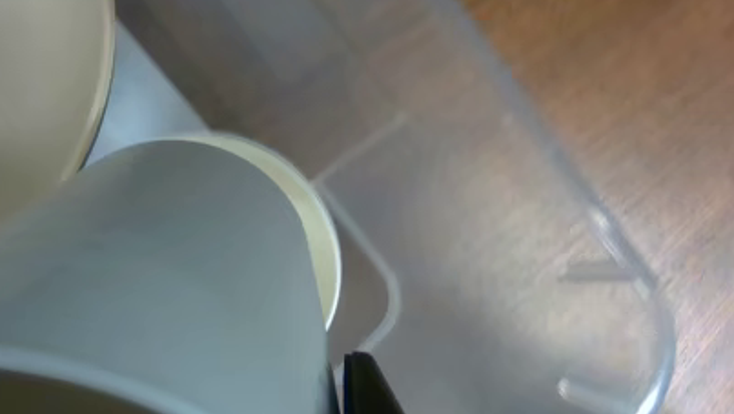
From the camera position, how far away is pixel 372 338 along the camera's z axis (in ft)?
0.916

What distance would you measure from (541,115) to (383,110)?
0.094 metres

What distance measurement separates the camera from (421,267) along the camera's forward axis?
0.291 m

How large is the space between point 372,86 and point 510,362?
0.155m

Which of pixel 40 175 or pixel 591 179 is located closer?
pixel 40 175

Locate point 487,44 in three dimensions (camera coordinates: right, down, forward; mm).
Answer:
(64, -87, 315)

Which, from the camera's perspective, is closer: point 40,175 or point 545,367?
point 40,175

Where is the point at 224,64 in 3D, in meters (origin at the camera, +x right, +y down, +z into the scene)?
(-0.064, -0.064, 0.262)

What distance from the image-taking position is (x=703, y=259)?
361 mm

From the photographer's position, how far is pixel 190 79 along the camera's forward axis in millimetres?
256

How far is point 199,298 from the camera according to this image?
7.4 cm

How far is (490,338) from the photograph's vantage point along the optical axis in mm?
303

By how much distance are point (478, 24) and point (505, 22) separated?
0.018 meters

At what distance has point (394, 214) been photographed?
28.8 centimetres

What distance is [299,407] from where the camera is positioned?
74mm

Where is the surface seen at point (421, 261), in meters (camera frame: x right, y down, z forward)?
(0.026, 0.026, 0.291)

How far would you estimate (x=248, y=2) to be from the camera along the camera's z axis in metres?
0.268

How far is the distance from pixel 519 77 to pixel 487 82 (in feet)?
0.071

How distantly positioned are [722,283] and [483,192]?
0.171 meters

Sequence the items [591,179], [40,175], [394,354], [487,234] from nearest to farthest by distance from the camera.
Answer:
[40,175] < [394,354] < [487,234] < [591,179]

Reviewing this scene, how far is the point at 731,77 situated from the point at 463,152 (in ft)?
0.680

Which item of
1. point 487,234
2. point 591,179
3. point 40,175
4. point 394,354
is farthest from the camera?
point 591,179

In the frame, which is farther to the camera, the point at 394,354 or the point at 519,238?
the point at 519,238
